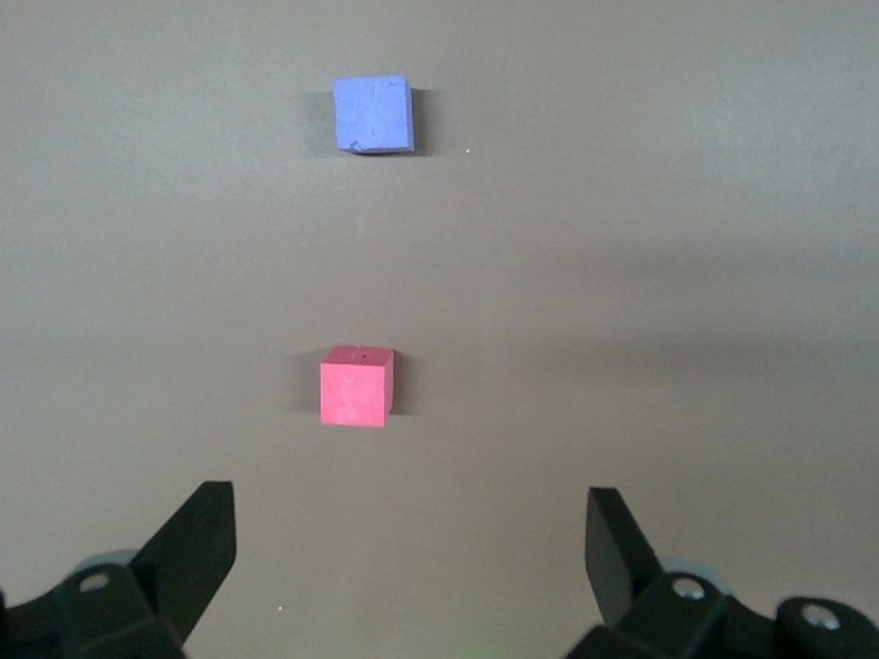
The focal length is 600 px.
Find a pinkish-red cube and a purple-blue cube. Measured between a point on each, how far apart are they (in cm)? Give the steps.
Pinkish-red cube: at (356, 385), depth ≈ 54.9 cm
Purple-blue cube: at (372, 116), depth ≈ 50.6 cm
Difference in the image plane ≈ 23.4 cm
Depth difference = 54.9 − 50.6 = 4.3 cm
Distance = √(difference in the image plane² + depth difference²) = √(23.4² + 4.3²) = 23.8 cm
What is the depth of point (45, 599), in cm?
10.5
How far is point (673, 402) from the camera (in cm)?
60.2
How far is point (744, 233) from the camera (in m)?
0.570
